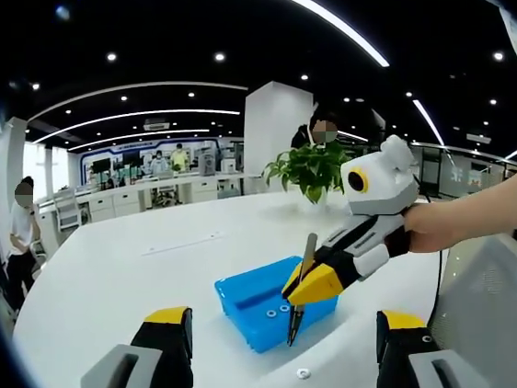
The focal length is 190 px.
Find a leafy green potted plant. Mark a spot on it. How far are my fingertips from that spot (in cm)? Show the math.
Where the fingertips would meet: pixel (292, 307), depth ≈ 11.6 cm
Leafy green potted plant: pixel (309, 166), depth ≈ 70.3 cm
Forward = object depth − fingertip depth = 70.3 − 11.6 = 58.7 cm
Right of the fingertips ≈ 8.0 cm
Down from the fingertips ≈ -24.6 cm
Total distance = √(forward² + right² + down²) = √(58.7² + 8.0² + (-24.6)²) = 64.1 cm
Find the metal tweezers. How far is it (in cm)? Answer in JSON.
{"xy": [297, 313], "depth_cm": 16.5}
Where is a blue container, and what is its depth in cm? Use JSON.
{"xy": [250, 295], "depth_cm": 30.2}
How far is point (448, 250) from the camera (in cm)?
45.8
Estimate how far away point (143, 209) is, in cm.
225.8
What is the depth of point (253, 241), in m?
0.554
